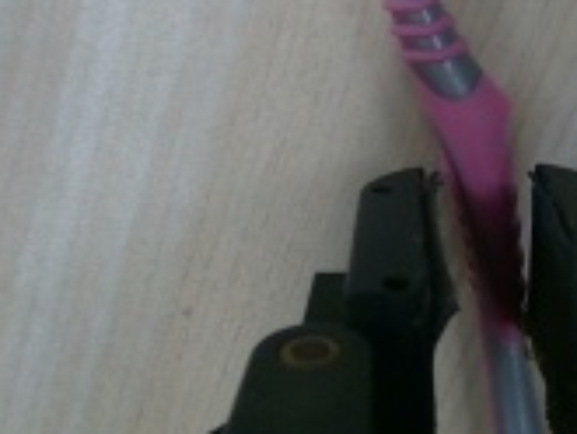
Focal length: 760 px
Question: How much further from the camera does the spot at pixel x=124, y=78 appear to be than the toothbrush handle at x=484, y=215?
Options: 2.4 centimeters | 4.4 centimeters
Answer: 2.4 centimeters

Question: How far is the spot at pixel x=173, y=54 from me, looking through this camera?
Options: 2.0 centimeters | 6.3 centimeters | 3.6 centimeters | 11.3 centimeters
Answer: 11.3 centimeters

Question: I'm trying to figure out if the spot at pixel x=431, y=218 or the spot at pixel x=176, y=232 is closer to the camera. Which?
Options: the spot at pixel x=431, y=218 | the spot at pixel x=176, y=232
Answer: the spot at pixel x=431, y=218

Question: In this picture, how far from the camera is the spot at pixel x=22, y=428?
Options: 14.0 centimeters | 24.1 centimeters
Answer: 14.0 centimeters

Question: For this image, determine the depth of the spot at pixel x=19, y=222.
Options: 12.6 centimeters | 26.8 centimeters
Answer: 12.6 centimeters

Question: Report the depth value at the spot at pixel x=190, y=176.
Options: 11.9 centimeters | 20.4 centimeters | 4.1 centimeters | 7.0 centimeters
Answer: 11.9 centimeters

Question: Distance between the spot at pixel x=176, y=232 and the toothbrush handle at x=484, y=215 please
Options: 9.1 centimeters | 1.7 centimeters | 5.2 centimeters | 3.0 centimeters
Answer: 5.2 centimeters

Question: Straight-line distance, the spot at pixel x=190, y=176 to the spot at pixel x=19, y=222?
Answer: 2.8 centimeters

